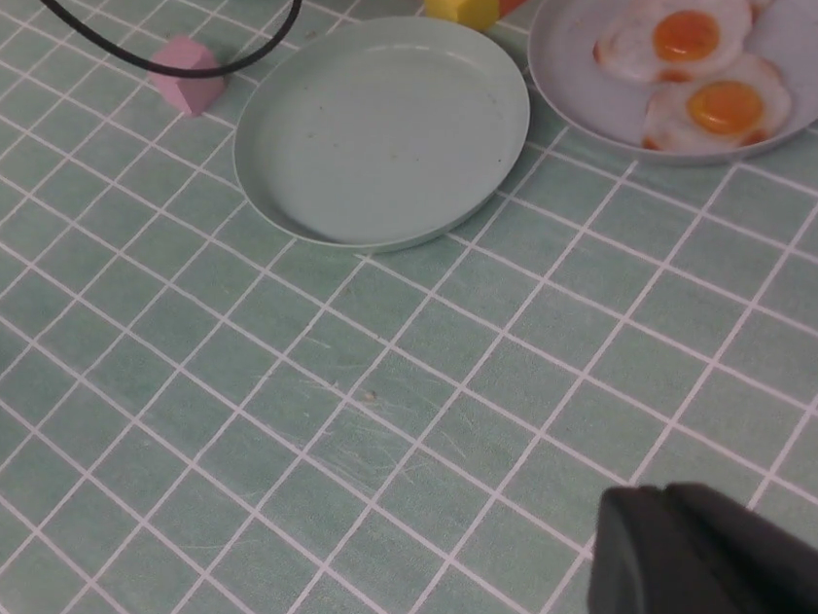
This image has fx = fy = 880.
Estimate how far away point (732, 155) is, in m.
0.487
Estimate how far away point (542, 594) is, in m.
0.413
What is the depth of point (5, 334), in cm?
57.7
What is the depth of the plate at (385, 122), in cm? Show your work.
Actual size ~ 18.6 cm
Edges: (252, 203), (515, 66)
Size in the image = sqrt((515 - 252)**2 + (203 - 66)**2) = 297 px
Distance from the camera = focal length * actual size / size in the image = 880 * 18.6 / 297 = 55.1 cm
